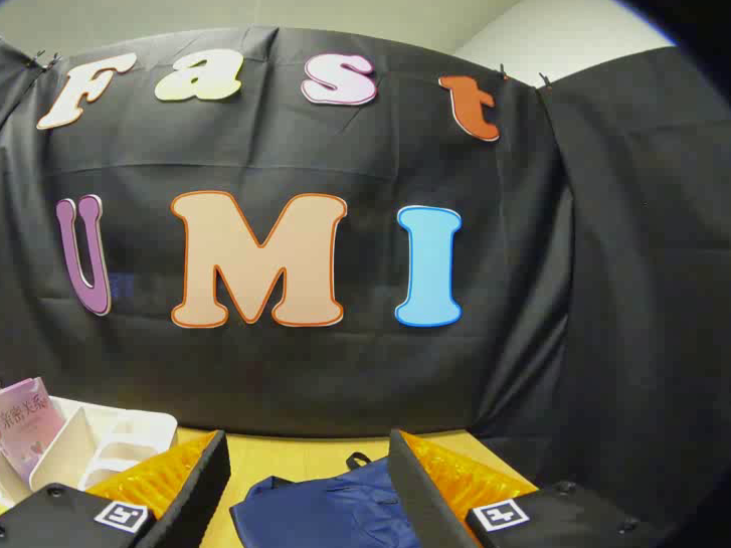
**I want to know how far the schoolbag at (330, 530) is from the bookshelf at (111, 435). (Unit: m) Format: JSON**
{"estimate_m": 0.342}

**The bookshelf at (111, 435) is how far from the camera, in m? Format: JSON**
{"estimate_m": 0.287}

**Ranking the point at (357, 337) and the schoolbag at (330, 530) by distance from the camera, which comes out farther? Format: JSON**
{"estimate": "point at (357, 337)"}

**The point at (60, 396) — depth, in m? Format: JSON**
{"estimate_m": 0.465}

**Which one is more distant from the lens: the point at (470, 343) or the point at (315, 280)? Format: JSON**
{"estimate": "point at (470, 343)"}

